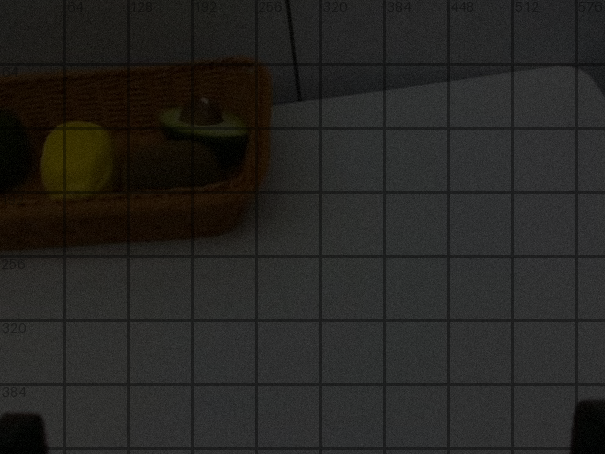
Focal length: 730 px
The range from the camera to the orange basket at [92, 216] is 56.3 cm.
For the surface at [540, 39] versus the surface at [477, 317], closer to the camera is the surface at [477, 317].
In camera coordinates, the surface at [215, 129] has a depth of 62.1 cm.
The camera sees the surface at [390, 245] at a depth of 57.3 cm.
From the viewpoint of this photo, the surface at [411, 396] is 47.3 cm away.
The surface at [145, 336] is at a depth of 53.2 cm.
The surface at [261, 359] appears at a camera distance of 50.6 cm.
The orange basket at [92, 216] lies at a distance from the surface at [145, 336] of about 10.4 cm.
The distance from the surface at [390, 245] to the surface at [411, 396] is 13.8 cm.
